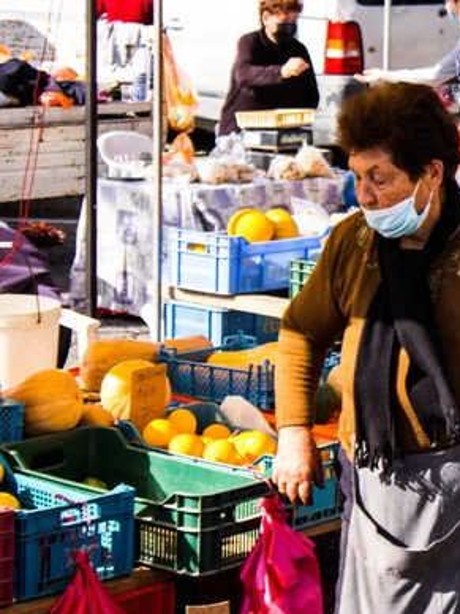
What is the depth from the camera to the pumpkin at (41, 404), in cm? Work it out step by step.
Edges: (23, 423), (82, 391)
Physical size across the line of sight ~ 20.3 cm
Size in pixels = sqrt((82 - 23)**2 + (423 - 391)**2) = 67 px
Focal length ~ 2430 px
Depth = focal length * physical size / size in pixels = 2430 * 20.3 / 67 = 736.3 cm
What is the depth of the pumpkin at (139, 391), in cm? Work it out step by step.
Edges: (99, 394), (171, 394)
Physical size across the line of sight ~ 23.5 cm
Size in pixels = 171 - 99 = 72 px
Depth = focal length * physical size / size in pixels = 2430 * 23.5 / 72 = 793.1 cm
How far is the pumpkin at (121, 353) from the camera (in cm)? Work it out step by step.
Edges: (81, 383), (157, 344)
Physical size across the line of sight ~ 30.6 cm
Size in pixels = sqrt((157 - 81)**2 + (383 - 344)**2) = 85 px
Depth = focal length * physical size / size in pixels = 2430 * 30.6 / 85 = 874.8 cm
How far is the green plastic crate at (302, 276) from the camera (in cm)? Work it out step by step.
Edges: (297, 259), (294, 297)
Physical size across the line of sight ~ 17.6 cm
Size in pixels = sqrt((297 - 294)**2 + (297 - 259)**2) = 38 px
Depth = focal length * physical size / size in pixels = 2430 * 17.6 / 38 = 1125.5 cm
